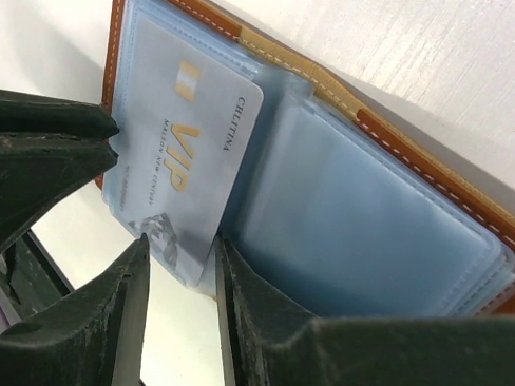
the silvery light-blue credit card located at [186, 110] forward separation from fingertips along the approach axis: 24 millimeters.
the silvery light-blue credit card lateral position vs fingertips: Right: 2 millimeters.
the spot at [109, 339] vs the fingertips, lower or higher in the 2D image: Lower.
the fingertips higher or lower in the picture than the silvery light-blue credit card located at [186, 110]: Lower.
